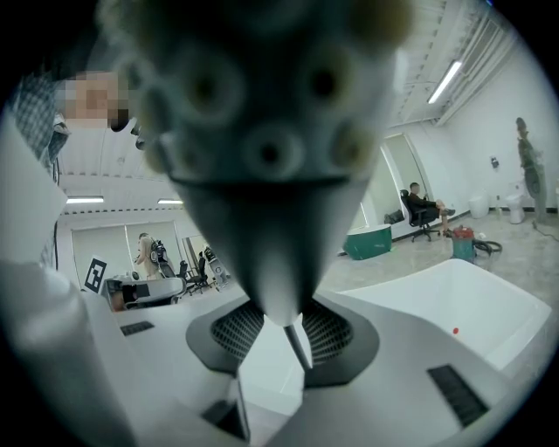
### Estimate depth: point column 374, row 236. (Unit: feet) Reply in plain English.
Roughly 7.8 ft from the viewpoint.

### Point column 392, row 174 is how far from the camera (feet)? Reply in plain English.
Somewhere near 8.7 ft.

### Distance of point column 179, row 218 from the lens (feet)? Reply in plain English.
14.2 ft or so.

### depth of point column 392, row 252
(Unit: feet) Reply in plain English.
Maybe 7.3 ft.

